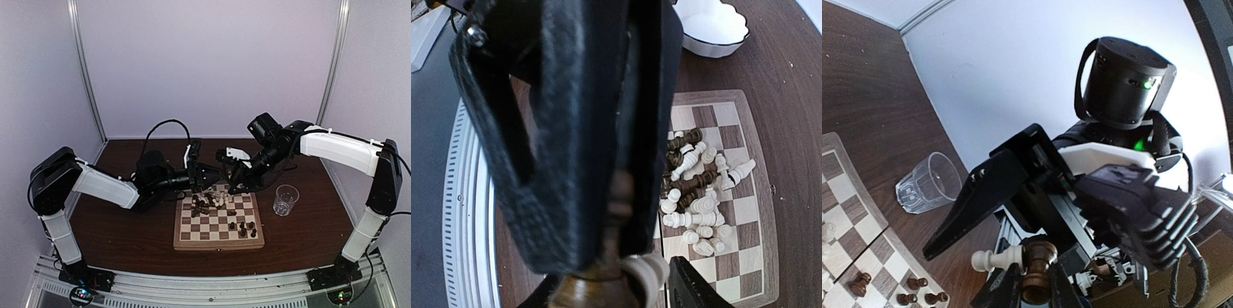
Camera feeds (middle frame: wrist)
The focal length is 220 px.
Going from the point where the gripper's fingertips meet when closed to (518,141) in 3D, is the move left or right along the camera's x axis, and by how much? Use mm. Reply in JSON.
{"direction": "left", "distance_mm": 24}

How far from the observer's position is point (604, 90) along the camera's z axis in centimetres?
3.1

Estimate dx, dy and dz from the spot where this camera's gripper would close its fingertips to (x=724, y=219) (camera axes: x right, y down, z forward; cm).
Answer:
(11.7, 2.2, 12.8)

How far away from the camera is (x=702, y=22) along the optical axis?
327mm

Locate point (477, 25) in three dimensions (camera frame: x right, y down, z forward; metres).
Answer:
(-0.040, -0.036, 0.045)

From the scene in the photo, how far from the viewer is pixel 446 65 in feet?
1.355

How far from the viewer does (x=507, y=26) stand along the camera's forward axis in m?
0.047

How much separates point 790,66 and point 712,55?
6.59 inches

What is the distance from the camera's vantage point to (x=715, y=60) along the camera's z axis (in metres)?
0.312

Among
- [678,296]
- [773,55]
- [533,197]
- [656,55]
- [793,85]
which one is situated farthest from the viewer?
[773,55]

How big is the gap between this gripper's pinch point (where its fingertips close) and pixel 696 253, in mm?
157

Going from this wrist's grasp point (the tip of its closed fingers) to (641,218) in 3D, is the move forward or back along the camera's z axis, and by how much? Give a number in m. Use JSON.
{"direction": "back", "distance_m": 0.048}

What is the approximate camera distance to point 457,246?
269mm

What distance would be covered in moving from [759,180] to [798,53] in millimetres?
307

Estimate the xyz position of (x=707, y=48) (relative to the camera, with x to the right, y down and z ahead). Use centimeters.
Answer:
(13.4, -15.6, 28.6)

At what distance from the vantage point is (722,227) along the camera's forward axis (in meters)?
0.190

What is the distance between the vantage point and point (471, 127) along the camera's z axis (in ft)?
1.092

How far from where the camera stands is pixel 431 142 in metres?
0.339

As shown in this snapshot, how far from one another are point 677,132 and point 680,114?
27 mm

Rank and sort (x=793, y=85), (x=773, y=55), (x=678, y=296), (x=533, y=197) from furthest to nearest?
1. (x=773, y=55)
2. (x=793, y=85)
3. (x=678, y=296)
4. (x=533, y=197)

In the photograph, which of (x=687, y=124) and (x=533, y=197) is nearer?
(x=533, y=197)

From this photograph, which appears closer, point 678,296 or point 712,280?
point 678,296

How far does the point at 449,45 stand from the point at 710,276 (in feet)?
2.563

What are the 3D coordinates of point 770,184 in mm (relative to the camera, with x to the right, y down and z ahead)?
(204, 44, 245)

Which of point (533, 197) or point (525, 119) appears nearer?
point (533, 197)

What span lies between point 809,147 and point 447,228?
2.002 feet

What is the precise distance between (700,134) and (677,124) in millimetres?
34
